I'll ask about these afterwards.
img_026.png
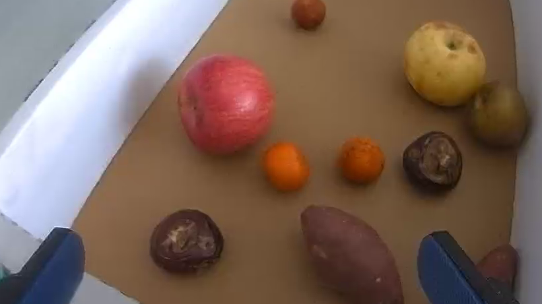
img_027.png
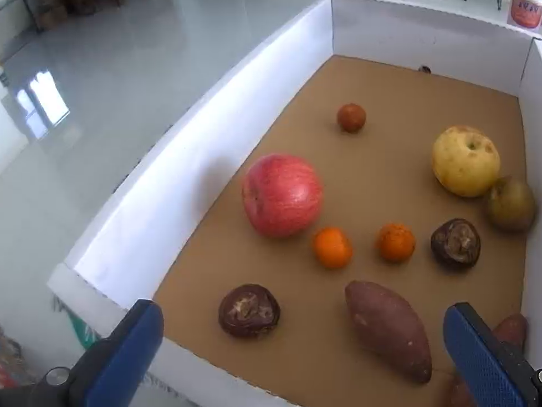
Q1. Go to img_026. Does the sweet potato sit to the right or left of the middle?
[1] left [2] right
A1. [2]

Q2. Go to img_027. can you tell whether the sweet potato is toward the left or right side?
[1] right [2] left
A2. [1]

